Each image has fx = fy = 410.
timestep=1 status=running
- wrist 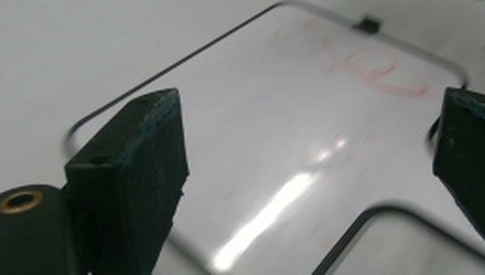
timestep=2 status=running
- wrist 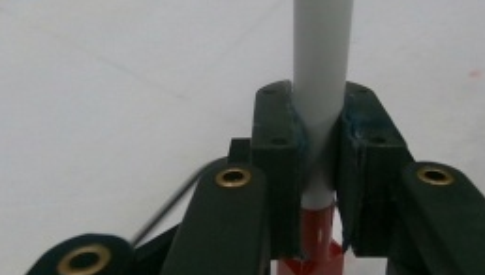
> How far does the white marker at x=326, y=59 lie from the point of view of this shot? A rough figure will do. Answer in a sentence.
Along the camera's viewing axis, the white marker at x=326, y=59 is 69 mm out.
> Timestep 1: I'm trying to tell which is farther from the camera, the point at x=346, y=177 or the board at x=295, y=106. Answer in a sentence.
Of the point at x=346, y=177 and the board at x=295, y=106, the one farther from the camera is the board at x=295, y=106.
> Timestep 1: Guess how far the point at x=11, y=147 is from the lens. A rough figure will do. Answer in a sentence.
Seen from the camera, the point at x=11, y=147 lies at a depth of 237 mm.
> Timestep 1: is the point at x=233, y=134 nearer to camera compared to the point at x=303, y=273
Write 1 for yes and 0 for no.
0
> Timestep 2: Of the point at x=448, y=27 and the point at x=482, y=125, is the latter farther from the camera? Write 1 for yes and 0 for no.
0
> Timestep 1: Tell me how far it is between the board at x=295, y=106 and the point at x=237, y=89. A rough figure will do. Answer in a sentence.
The direct distance between the board at x=295, y=106 and the point at x=237, y=89 works out to 38 mm.
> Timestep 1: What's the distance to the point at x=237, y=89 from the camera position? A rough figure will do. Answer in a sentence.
The z-distance from the camera to the point at x=237, y=89 is 250 mm.
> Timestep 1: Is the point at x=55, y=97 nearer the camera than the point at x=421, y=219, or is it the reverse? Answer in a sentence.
Of the point at x=421, y=219 and the point at x=55, y=97, the one nearer the lens is the point at x=421, y=219.
